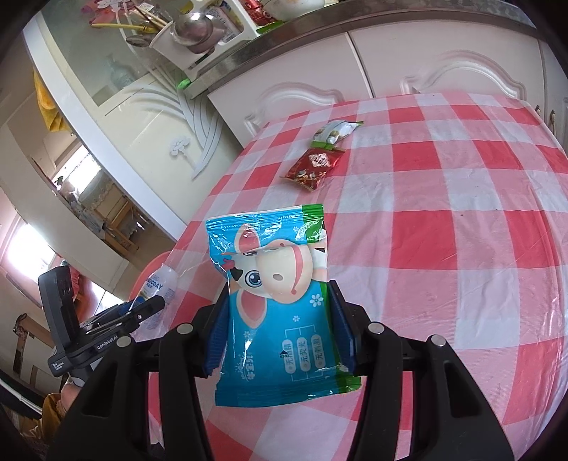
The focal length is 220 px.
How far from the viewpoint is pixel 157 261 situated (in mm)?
480

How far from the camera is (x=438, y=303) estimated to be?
0.369ft

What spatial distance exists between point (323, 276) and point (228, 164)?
0.653m

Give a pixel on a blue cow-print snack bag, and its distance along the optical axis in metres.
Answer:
(277, 305), 0.107 metres

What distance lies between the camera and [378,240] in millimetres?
167

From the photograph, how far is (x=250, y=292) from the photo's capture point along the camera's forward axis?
109mm

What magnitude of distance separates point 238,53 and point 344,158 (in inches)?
13.29

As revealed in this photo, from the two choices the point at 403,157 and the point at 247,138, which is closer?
the point at 403,157

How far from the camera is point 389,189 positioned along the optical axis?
0.192 m

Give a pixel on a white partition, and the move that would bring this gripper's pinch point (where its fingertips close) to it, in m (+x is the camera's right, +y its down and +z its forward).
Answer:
(117, 117), offset (-0.418, -0.328, 0.248)

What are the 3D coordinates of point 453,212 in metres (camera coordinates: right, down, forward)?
(0.146, -0.016, 0.142)

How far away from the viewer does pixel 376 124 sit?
10.75 inches

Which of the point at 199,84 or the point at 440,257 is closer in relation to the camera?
the point at 440,257

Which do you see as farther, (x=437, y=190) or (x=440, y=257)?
(x=437, y=190)

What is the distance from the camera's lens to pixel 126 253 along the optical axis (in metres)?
2.059

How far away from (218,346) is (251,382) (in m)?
0.026

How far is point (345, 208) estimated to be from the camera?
0.206 meters

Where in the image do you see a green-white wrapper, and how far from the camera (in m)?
(335, 131), 0.265 m

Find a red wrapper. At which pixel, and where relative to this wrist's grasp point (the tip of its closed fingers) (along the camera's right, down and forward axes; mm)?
[314, 165], offset (39, -117, 122)

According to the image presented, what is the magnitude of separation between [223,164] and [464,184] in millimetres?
660

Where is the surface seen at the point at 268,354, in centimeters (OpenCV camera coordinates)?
(-0.6, 6.0, 9.4)

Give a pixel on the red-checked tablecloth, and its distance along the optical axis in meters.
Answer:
(443, 227), 0.140 meters
